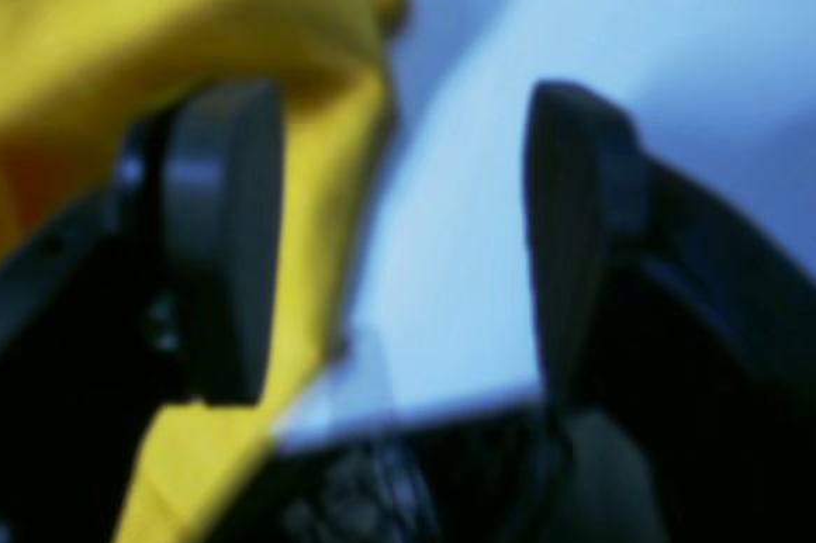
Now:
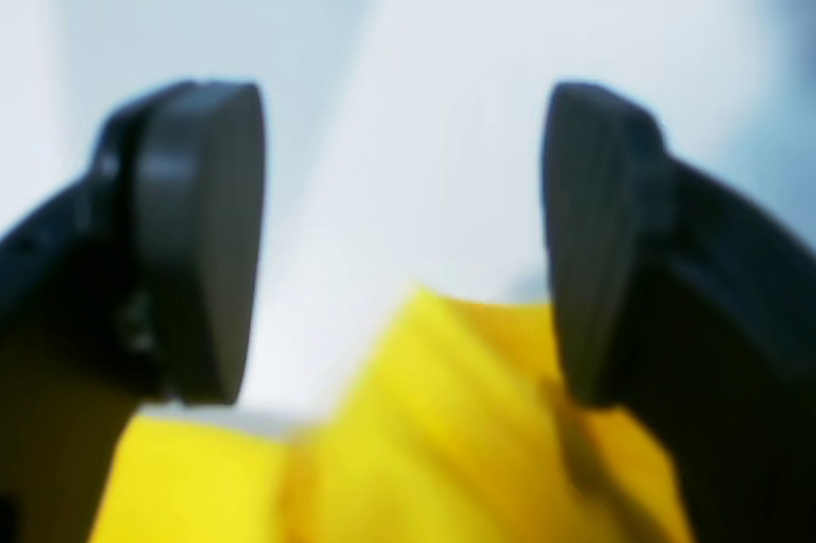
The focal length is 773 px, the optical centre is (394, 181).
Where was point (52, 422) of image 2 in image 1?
on the gripper
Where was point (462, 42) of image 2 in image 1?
out of view
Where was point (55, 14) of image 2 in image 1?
out of view
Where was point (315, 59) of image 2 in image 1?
out of view
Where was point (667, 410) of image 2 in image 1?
on the gripper
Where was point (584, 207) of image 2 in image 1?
on the gripper
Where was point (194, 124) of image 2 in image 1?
on the gripper
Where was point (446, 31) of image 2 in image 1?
out of view
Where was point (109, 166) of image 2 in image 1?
on the gripper
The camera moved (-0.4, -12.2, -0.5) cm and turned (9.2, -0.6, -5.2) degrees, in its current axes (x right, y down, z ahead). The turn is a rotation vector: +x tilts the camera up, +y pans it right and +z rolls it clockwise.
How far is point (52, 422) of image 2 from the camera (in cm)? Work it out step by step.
Match in image 1: it moves with the camera, so can't triangulate
Depth by eye ≈ 7.7 cm
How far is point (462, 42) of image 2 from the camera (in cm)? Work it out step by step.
Match in image 1: out of view, so can't triangulate
Depth by eye ≈ 22.3 cm
